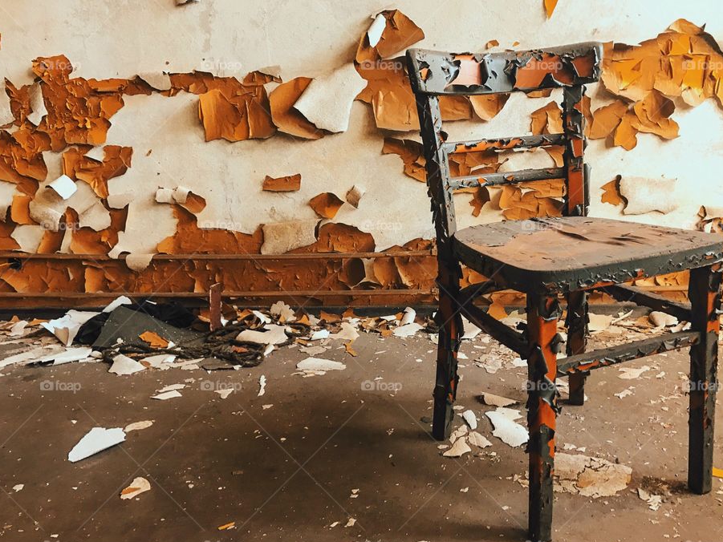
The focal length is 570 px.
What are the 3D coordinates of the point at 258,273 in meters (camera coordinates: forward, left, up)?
(2.63, 0.47, -0.01)

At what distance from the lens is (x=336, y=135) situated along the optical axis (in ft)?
8.11

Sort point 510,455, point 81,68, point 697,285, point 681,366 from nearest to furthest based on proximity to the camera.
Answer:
point 697,285 < point 510,455 < point 681,366 < point 81,68

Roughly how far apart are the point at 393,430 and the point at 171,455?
64 cm

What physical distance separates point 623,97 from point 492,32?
619 mm

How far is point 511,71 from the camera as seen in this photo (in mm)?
1474

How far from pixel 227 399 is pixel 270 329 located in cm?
60

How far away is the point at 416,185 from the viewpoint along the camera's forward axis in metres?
2.53

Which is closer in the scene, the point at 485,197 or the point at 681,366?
the point at 681,366

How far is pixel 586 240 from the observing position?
51.5 inches

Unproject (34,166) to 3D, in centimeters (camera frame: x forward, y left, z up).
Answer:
(255, 145, 46)

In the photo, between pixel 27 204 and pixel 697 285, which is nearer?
pixel 697 285

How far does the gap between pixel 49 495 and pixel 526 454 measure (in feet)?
4.06

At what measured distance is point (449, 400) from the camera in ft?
5.28

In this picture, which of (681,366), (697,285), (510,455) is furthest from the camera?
(681,366)

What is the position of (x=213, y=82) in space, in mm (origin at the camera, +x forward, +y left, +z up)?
(2437, 631, 803)

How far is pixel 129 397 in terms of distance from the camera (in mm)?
1965

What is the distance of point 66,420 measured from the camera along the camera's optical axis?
1.81 meters

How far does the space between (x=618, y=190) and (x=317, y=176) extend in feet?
4.34

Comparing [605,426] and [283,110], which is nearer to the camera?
[605,426]

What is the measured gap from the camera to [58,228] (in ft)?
8.52

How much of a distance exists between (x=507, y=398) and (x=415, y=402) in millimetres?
309

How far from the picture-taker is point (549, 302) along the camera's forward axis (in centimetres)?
112
